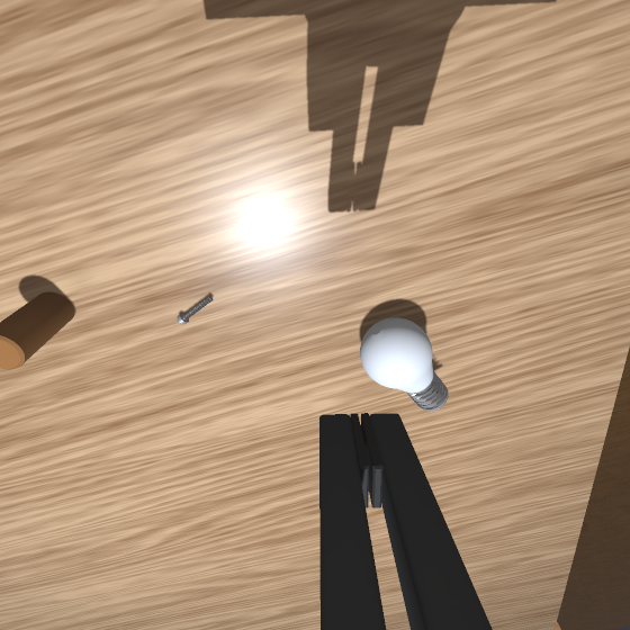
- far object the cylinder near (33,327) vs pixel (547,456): Pixel (547,456).
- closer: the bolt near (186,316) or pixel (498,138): Pixel (498,138).
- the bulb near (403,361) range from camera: 20.4 cm.
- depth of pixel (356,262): 21.8 cm.
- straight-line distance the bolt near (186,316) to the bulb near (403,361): 14.5 cm.
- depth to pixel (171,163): 18.1 cm.
